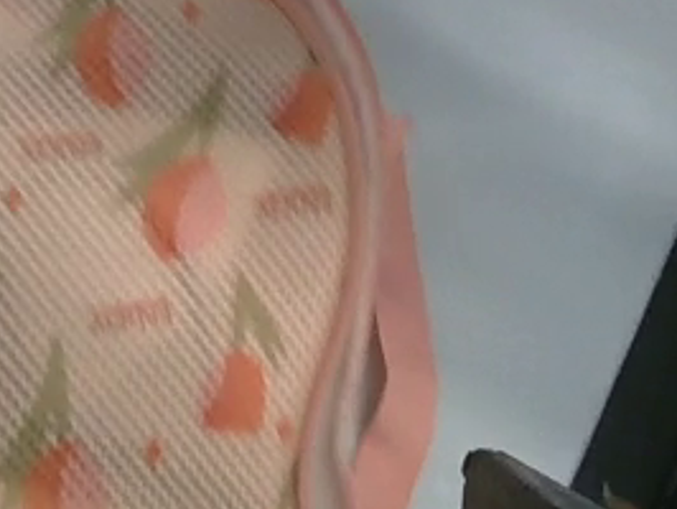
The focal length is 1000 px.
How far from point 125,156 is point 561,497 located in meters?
0.187

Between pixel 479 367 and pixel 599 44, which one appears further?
pixel 599 44

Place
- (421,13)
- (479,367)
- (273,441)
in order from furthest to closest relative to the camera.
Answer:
1. (421,13)
2. (479,367)
3. (273,441)

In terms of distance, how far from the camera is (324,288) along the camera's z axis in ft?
0.916

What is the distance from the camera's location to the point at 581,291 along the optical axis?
34.2 centimetres

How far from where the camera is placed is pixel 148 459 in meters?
0.264

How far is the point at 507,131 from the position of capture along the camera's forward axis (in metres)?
0.352

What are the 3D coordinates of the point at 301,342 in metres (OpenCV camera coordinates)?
(-0.011, 0.024, 0.276)

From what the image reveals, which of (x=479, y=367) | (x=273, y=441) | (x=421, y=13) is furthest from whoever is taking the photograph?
(x=421, y=13)

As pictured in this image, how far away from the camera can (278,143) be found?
0.926 ft

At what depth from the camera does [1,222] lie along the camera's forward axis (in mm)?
273

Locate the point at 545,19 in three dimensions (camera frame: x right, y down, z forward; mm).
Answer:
(70, -80, 367)

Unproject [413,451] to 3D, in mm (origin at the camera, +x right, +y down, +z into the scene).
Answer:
(23, 61, 311)

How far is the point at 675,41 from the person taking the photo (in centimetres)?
37.7

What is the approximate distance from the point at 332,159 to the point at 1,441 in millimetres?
120

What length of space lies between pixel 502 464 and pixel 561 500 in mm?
16

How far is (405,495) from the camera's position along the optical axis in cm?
30.7

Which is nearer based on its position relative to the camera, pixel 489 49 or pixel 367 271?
pixel 367 271

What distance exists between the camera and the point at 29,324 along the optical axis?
0.876 ft

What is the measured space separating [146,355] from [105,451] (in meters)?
0.029

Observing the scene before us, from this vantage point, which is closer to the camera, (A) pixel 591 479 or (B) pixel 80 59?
(B) pixel 80 59

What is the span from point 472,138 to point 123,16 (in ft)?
0.412

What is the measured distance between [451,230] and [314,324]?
78 mm
